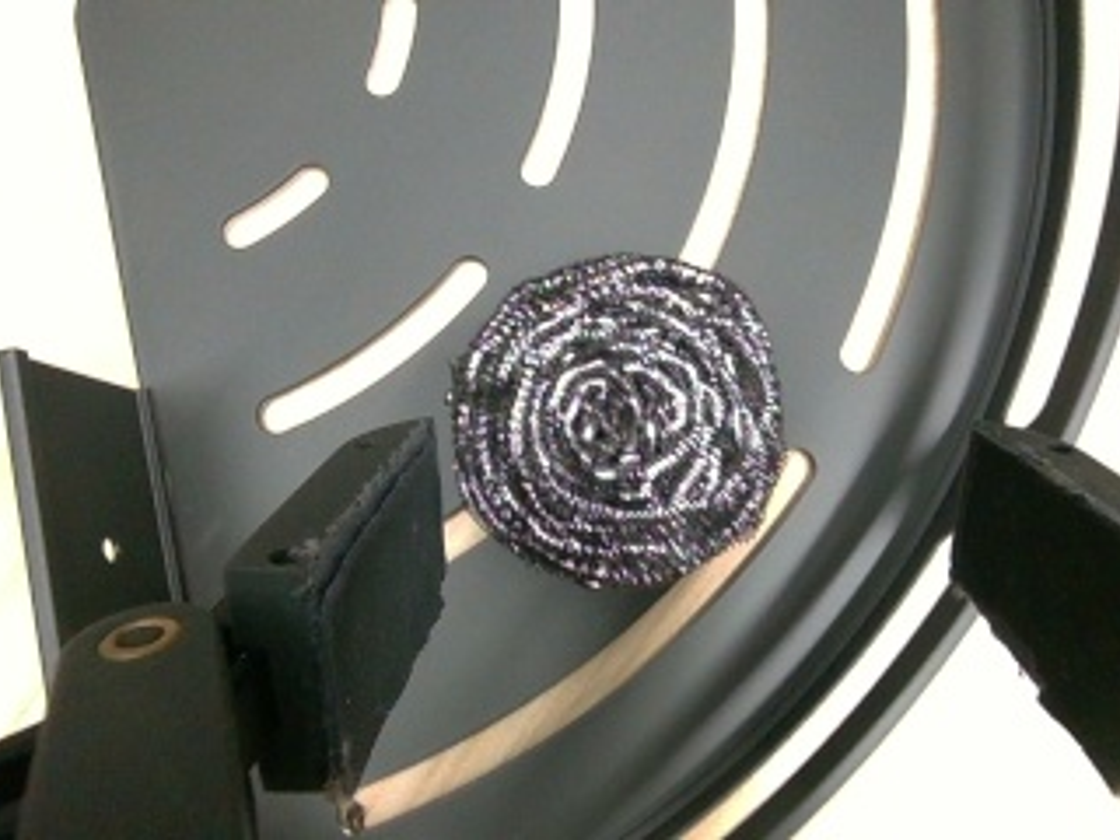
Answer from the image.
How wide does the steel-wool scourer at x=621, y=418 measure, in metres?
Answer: It's about 0.053 m across.
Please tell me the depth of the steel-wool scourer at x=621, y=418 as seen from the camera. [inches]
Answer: Roughly 4.7 in from the viewpoint.
